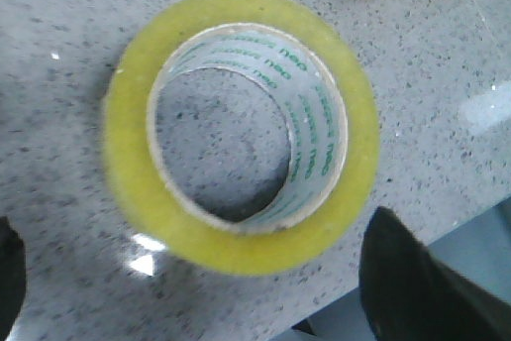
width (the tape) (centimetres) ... 11
